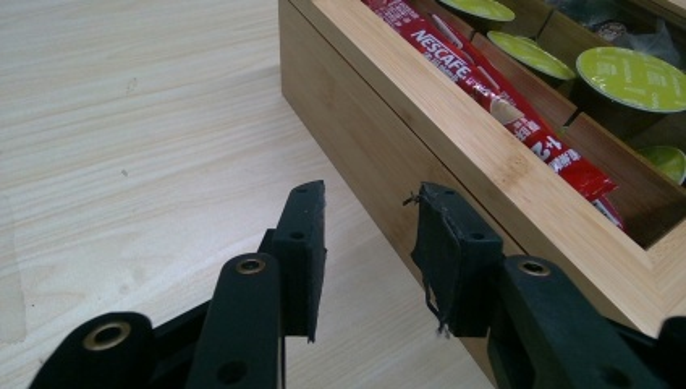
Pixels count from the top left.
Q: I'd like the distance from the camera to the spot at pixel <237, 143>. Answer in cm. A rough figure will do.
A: 23 cm.
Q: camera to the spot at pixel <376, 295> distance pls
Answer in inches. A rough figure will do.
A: 7 in.
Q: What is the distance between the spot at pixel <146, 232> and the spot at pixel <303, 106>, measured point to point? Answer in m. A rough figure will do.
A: 0.12 m.
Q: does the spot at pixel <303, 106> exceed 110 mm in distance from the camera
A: Yes.
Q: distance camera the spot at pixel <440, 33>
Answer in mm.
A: 177 mm.
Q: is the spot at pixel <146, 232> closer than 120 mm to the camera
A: No.
